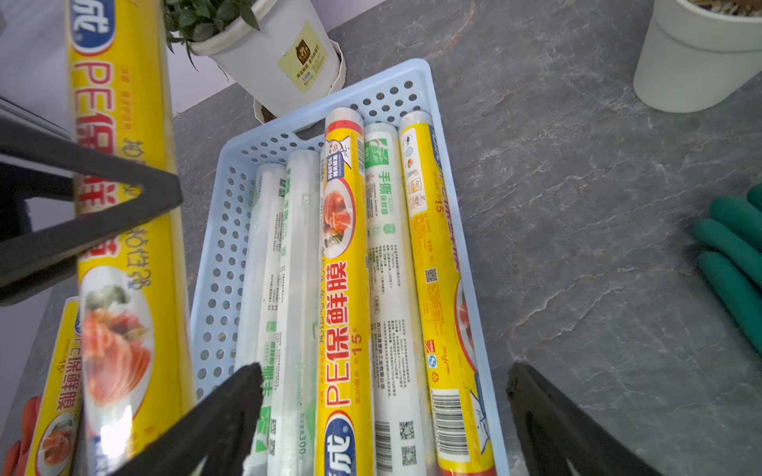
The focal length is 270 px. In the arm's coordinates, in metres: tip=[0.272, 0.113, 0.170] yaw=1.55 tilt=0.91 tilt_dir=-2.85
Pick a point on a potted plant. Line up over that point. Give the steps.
Potted plant: pixel (281, 53)
Going straight down, the gripper lands at: (449, 364)
Offset right in the image ≈ -0.154 m
Offset up in the image ≈ 0.312 m
Image right, in the arm's axes = (cos(yaw), sin(yaw)) = (cos(1.55), sin(1.55)) = (0.021, 1.000)
Image up, in the arm's axes = (-sin(yaw), cos(yaw)) = (-1.000, 0.021)
Move = offset right * image right + offset up * image up = -0.154 * (0.021, 1.000) + 0.312 * (-1.000, 0.021) = (-0.315, -0.147) m
Goal = tip + move = (0.272, 0.113) + (-0.315, -0.147) = (-0.043, -0.034) m
Length of the move = sqrt((-0.315)^2 + (-0.147)^2) = 0.348 m
Lined up before moving (within 0.02 m)? 0.348 >= 0.02, so no
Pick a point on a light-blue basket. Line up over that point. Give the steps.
Light-blue basket: pixel (215, 231)
Going straight down, the gripper lands at: (449, 364)
Offset right in the image ≈ -0.222 m
Offset up in the image ≈ 0.117 m
Image right, in the arm's axes = (cos(yaw), sin(yaw)) = (cos(1.55), sin(1.55)) = (0.021, 1.000)
Image up, in the arm's axes = (-sin(yaw), cos(yaw)) = (-1.000, 0.021)
Move = offset right * image right + offset up * image up = -0.222 * (0.021, 1.000) + 0.117 * (-1.000, 0.021) = (-0.122, -0.220) m
Goal = tip + move = (0.272, 0.113) + (-0.122, -0.220) = (0.150, -0.107) m
Length of the move = sqrt((-0.122)^2 + (-0.220)^2) = 0.252 m
Lined up before moving (within 0.02 m)? 0.252 >= 0.02, so no
